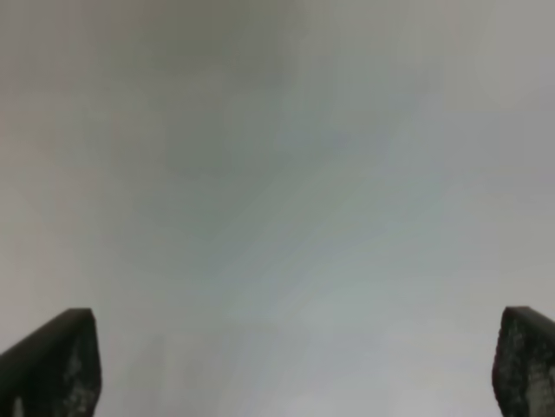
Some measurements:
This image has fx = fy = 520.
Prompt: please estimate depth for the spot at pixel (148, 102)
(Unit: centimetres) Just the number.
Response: 25.3

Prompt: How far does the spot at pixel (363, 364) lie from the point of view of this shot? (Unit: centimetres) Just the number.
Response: 26.9

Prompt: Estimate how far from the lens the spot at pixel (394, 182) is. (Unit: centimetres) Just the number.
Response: 26.0

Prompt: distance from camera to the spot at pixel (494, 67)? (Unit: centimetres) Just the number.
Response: 25.5

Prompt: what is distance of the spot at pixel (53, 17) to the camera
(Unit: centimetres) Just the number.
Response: 24.9

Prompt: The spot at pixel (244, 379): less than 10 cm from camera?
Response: no

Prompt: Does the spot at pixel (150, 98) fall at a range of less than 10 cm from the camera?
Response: no

